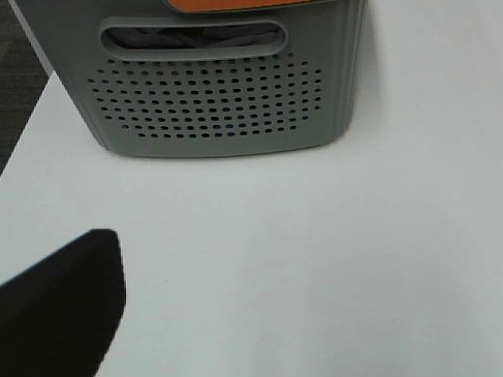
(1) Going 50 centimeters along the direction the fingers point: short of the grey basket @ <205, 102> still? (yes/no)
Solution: no
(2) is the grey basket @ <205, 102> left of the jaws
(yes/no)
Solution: yes
